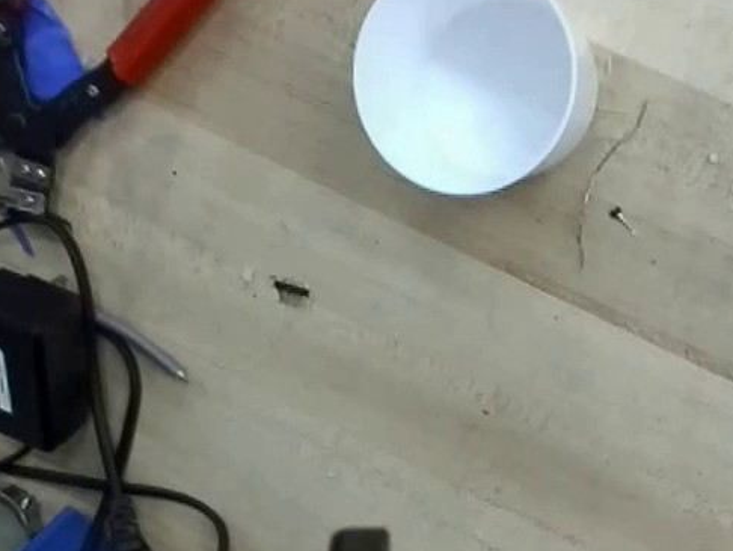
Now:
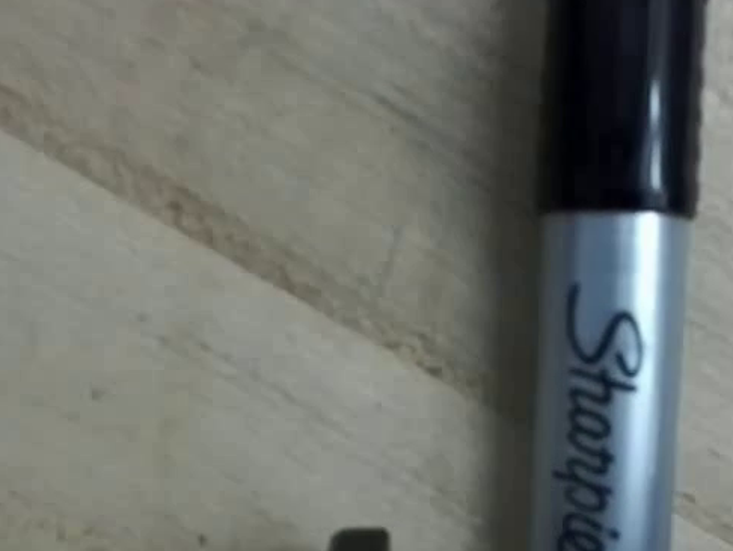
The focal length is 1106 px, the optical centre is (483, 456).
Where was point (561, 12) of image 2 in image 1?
out of view
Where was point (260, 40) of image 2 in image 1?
[716, 287]
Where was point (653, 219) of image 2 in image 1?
out of view
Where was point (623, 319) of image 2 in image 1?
out of view
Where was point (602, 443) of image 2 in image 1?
out of view
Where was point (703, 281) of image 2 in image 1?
out of view
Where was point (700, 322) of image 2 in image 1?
out of view
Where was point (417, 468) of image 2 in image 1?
out of view
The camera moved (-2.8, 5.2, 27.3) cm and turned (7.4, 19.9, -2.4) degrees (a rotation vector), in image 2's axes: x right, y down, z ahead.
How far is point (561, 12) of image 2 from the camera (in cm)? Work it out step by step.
Match in image 1: out of view, so can't triangulate
Estimated depth: about 14.8 cm
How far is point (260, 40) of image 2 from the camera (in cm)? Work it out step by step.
Match in image 1: (716, 287)
Lens distortion: small
With the camera's turn undone = (716, 287) rotated by (-7.4, -19.9, 2.4) degrees = (330, 435)
Shift in y = 435 - 40 = 395 px
Pixels from centre = 435 - 456 = -21 px
Depth = (focal length * move down - pixels from centre * move ahead) / shift = (1106 * 5.2 - (-21) * 27.3) / 395 = (5751.2 - (-573.3)) / 395 = 6324.5 / 395 = 16.0 cm
